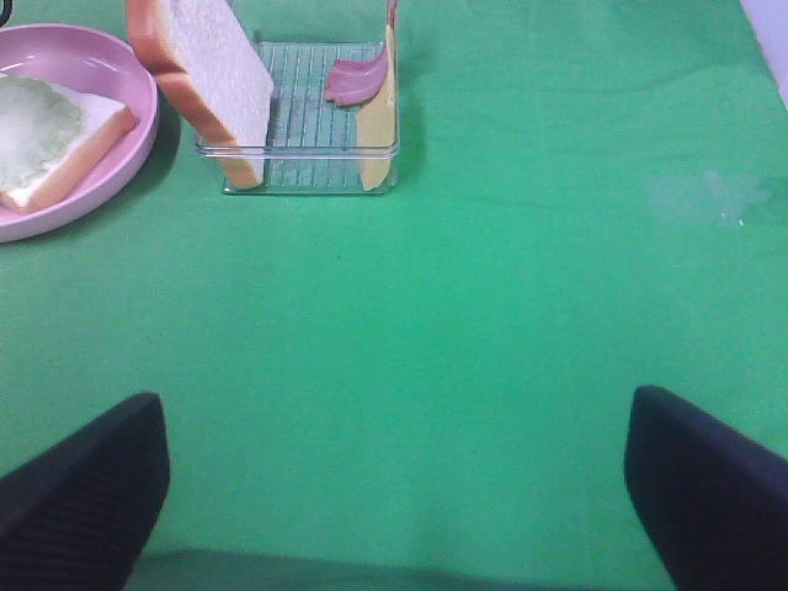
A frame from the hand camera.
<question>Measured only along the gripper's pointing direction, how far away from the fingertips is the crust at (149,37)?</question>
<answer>About 26.1 cm.</answer>
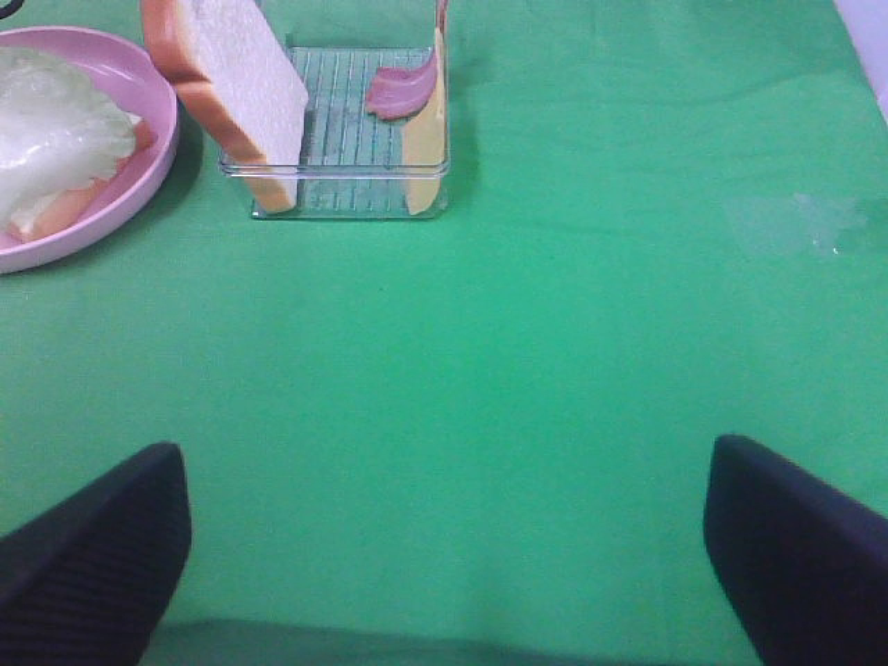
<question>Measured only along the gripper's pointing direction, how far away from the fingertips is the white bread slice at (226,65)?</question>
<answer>About 29.2 cm.</answer>
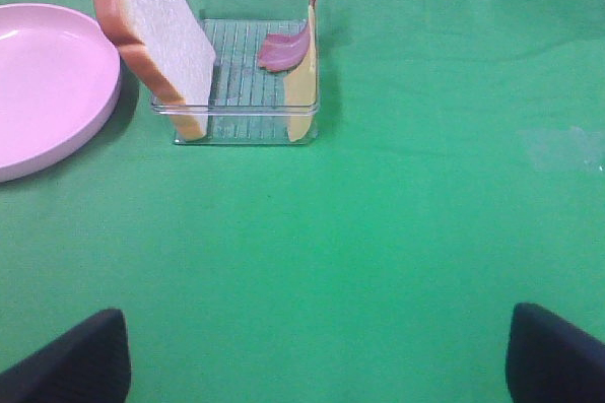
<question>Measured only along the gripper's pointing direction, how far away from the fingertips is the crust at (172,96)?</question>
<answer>About 29.2 cm.</answer>
